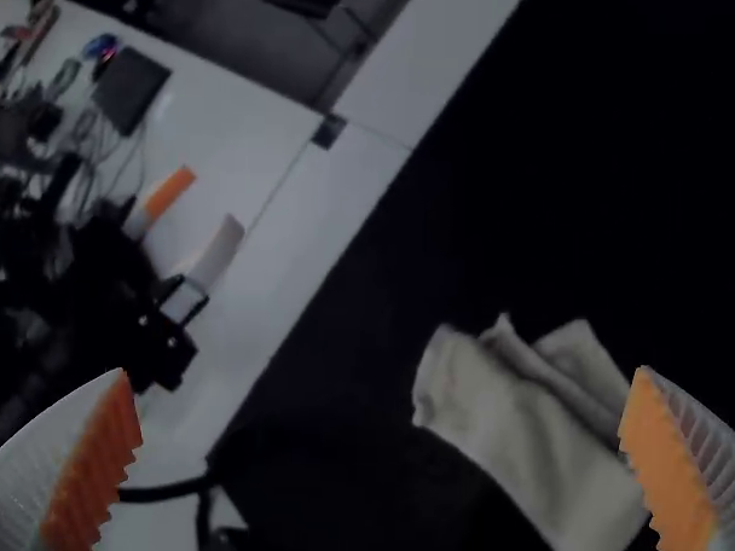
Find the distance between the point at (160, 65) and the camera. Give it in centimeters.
around 135.4 centimeters
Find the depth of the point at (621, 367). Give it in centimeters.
around 48.5 centimeters
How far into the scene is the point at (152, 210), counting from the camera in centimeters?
around 41.0 centimeters
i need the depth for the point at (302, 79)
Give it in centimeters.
around 240.6 centimeters
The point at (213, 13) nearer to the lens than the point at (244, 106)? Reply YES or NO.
NO
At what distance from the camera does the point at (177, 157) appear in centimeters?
around 113.3 centimeters
